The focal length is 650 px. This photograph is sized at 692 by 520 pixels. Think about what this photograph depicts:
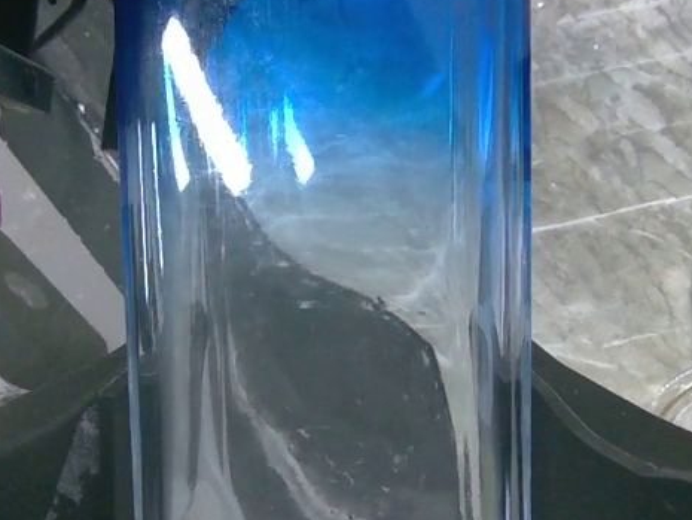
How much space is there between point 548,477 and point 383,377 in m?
0.027

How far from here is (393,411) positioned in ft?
0.322

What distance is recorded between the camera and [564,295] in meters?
0.373

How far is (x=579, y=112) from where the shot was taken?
34.2 centimetres

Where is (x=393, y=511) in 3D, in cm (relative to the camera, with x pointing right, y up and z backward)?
(0.7, -3.8, -9.9)

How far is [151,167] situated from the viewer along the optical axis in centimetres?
9.9

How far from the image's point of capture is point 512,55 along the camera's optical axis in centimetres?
9.8

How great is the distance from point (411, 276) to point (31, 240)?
1.351 feet

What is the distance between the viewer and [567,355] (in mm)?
383

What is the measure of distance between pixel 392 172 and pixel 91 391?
5.4 centimetres

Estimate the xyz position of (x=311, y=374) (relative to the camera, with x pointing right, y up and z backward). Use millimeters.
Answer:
(-5, -17, -98)

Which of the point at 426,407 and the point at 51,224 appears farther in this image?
the point at 51,224

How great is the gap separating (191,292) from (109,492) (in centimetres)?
3.0

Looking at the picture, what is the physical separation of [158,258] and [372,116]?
0.039 m

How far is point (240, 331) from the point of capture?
99mm

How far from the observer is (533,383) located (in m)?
0.098

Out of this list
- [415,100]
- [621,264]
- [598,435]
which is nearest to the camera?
[598,435]

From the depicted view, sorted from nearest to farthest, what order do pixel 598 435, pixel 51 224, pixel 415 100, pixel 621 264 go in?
1. pixel 598 435
2. pixel 415 100
3. pixel 621 264
4. pixel 51 224

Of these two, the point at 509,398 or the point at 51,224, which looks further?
the point at 51,224

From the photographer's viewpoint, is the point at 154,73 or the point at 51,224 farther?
the point at 51,224

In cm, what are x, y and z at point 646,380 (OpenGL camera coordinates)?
(17.7, -7.1, -37.6)

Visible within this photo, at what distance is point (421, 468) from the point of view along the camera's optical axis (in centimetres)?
9.8

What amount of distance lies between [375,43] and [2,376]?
0.080 meters
